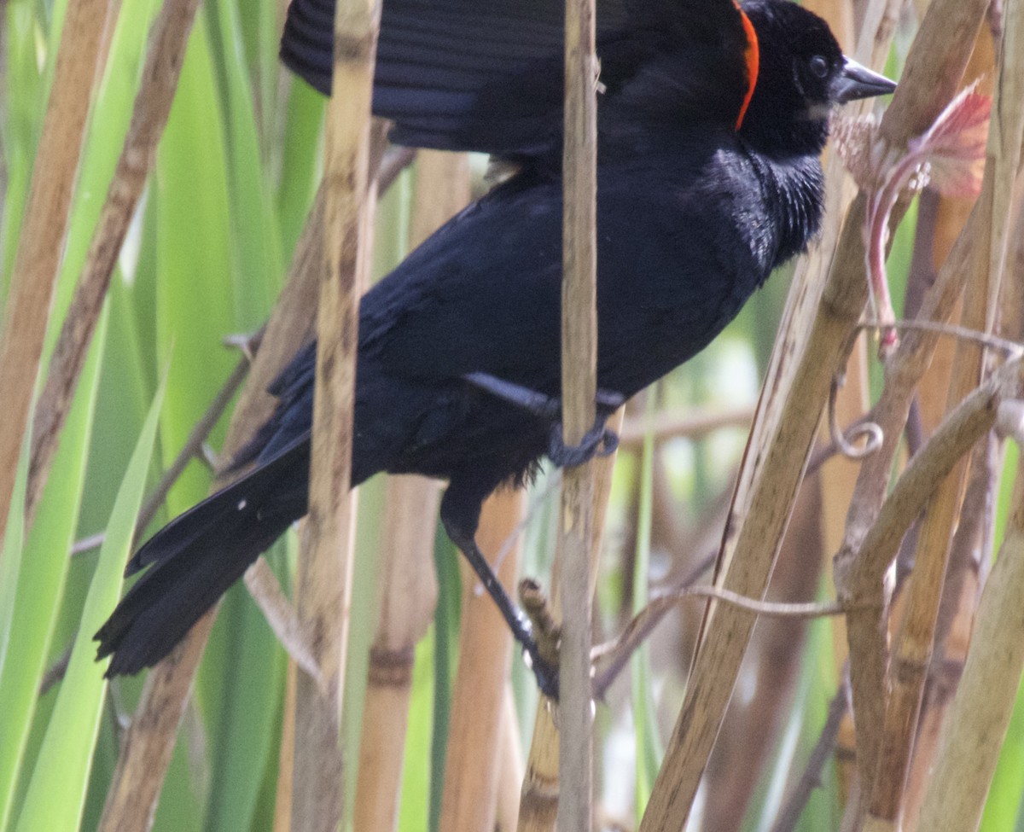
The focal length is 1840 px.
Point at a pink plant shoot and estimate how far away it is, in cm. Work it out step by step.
Location: (912, 172)
Endpoints: (880, 352), (972, 84)
Size in the image = √((972 − 880)² + (352 − 84)²) = 283 px
Actual size ≈ 6.3 cm
Depth = focal length × actual size ÷ size in the image = 1840 × 6.3 ÷ 283 = 41.0 cm
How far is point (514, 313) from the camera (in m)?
0.51
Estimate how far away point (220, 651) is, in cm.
50.5
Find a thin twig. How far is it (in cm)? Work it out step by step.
Location: (666, 602)
Endpoints: (590, 652), (845, 607)
Size in the image = √((845 − 590)² + (652 − 607)²) = 259 px
Actual size ≈ 5.6 cm
Depth = focal length × actual size ÷ size in the image = 1840 × 5.6 ÷ 259 = 39.8 cm
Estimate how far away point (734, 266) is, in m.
0.50
